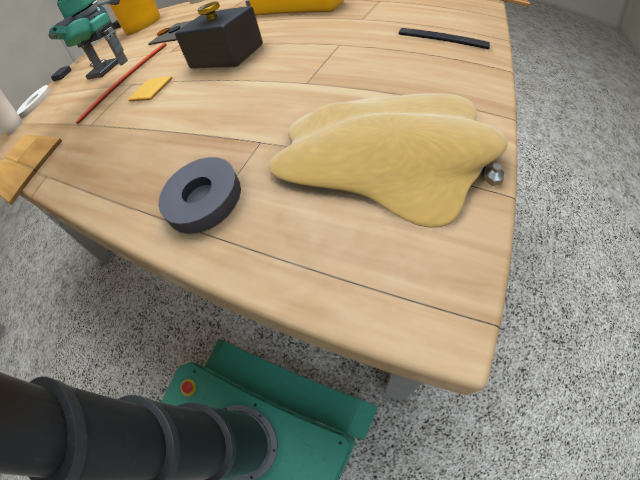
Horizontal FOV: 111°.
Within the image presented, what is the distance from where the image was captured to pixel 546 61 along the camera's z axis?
1.759 m

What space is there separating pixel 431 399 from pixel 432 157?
0.831 metres

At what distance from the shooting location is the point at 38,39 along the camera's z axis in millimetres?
1703

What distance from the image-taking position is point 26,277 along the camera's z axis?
4.652ft

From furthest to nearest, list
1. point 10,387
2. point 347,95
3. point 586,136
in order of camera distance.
point 586,136
point 347,95
point 10,387

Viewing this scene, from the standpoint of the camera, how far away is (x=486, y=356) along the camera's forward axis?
0.226m

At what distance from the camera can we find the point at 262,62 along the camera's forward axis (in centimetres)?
52.6

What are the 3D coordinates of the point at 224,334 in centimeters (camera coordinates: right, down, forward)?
(-33.4, 33.1, 109.3)

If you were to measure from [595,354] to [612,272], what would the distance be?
36.3cm

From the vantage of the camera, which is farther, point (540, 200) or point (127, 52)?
point (540, 200)

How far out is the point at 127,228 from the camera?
359 mm

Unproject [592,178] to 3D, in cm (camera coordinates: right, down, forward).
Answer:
(130.6, -29.5, 118.9)

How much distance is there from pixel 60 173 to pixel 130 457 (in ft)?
1.631

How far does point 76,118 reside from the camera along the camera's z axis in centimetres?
59.0

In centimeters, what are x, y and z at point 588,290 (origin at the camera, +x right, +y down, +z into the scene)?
(100.1, 18.8, 93.9)

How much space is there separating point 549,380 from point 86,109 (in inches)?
59.57

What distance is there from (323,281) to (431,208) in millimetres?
122

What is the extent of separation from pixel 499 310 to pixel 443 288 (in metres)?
0.053

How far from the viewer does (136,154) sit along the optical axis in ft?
1.446

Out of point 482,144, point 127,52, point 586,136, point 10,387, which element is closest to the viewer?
point 10,387

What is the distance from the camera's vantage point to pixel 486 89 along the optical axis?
1.313 feet

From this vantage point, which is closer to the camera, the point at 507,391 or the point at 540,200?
the point at 507,391

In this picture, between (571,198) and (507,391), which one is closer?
(507,391)
